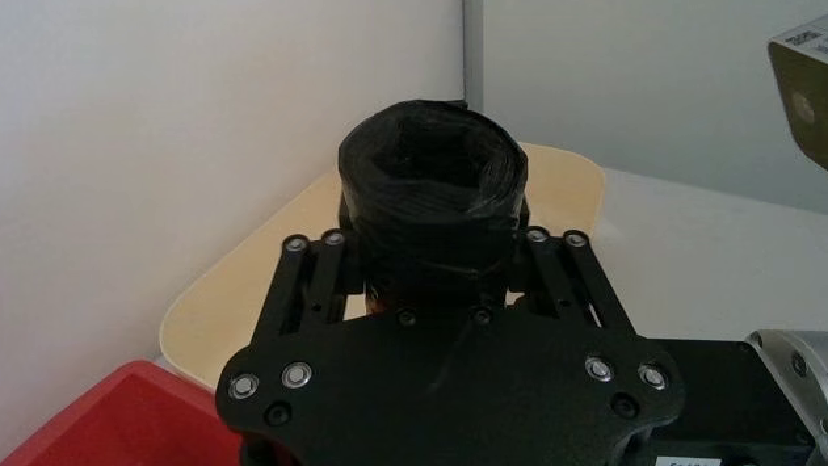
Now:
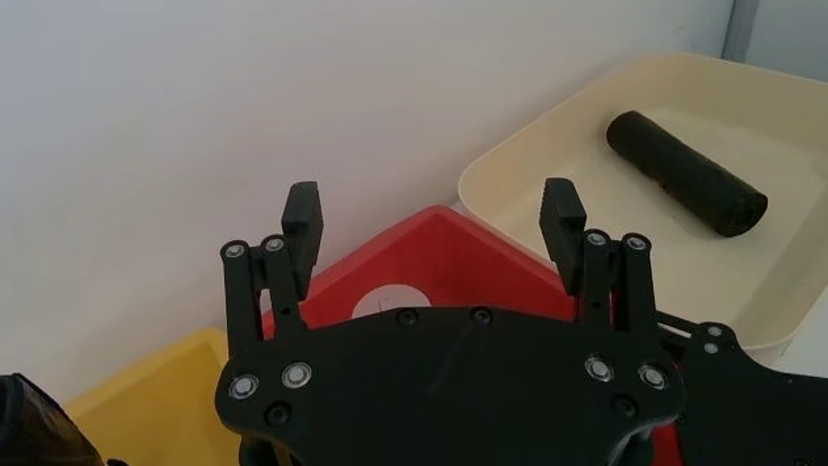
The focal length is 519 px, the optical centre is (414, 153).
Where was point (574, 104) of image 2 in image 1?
[313, 195]
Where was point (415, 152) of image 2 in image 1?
[114, 289]
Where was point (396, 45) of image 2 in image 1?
[51, 166]
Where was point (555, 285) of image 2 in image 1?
hidden
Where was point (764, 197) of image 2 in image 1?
hidden
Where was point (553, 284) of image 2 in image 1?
hidden
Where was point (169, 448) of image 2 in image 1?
out of view
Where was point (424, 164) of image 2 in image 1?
[132, 299]
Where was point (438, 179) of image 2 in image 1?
[158, 311]
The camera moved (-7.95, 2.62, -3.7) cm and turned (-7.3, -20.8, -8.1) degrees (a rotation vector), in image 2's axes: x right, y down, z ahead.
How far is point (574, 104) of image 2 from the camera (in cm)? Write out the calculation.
Same point in image 1: (313, 195)
Lens distortion: small
Without the rotation = (313, 195) rotated by (7.3, 20.8, 8.1) degrees = (503, 127)
Disparity in x = 503 - 574 = -71 px
Pixels from centre = 503 - 414 = 89 px
Depth = (focal length * move right - pixels from centre * move ahead) / disparity = (519 * (-7.95) - 89 * (-3.7)) / (-71) = (-4126.05 - (-329.3)) / (-71) = -3796.75 / (-71) = 53.5 cm
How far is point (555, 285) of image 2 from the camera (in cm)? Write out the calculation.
Same point in image 1: hidden, so can't triangulate
Depth ≈ 33.3 cm
